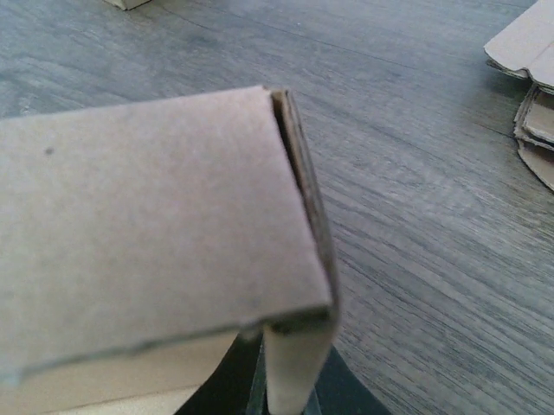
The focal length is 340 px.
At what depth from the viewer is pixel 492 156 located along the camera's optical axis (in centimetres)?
21.1

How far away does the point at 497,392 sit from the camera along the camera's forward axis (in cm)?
14.0

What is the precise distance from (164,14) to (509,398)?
40.4 centimetres

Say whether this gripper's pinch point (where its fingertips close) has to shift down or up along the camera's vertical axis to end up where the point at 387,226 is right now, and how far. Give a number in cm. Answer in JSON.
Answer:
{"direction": "up", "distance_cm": 2.4}

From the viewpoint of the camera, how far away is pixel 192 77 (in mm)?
279

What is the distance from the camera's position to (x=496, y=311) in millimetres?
158

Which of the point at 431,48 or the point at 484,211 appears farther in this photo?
the point at 431,48

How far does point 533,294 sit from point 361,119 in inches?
5.66

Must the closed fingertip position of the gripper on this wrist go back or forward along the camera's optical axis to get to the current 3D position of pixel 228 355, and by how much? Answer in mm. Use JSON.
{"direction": "back", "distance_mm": 29}

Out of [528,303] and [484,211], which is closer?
[528,303]

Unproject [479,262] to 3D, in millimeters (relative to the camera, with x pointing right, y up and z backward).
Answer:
(105, -28, -173)

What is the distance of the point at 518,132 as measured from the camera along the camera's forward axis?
0.207m

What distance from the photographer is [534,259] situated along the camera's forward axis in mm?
171

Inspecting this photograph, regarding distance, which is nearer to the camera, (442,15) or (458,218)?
(458,218)

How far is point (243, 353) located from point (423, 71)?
26.9cm

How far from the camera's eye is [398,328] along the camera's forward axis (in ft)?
0.516

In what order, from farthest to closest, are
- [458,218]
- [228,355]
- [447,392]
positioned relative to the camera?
[458,218], [447,392], [228,355]

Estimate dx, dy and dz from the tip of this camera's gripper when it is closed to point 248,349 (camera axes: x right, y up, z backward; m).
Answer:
(-0.007, 0.005, 0.026)

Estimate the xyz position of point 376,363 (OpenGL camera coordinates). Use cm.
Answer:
(4.5, -7.0, -14.9)

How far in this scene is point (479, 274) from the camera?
16.9 cm

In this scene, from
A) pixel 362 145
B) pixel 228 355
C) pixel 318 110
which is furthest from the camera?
pixel 318 110

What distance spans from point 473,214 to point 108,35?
35.1 centimetres

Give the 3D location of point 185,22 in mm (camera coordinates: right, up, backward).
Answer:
(-89, 184, -332)

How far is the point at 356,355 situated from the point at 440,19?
0.306m

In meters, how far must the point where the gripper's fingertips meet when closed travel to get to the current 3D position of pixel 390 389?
0.081

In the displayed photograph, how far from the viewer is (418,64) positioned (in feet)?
0.883

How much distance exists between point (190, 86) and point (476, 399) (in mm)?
269
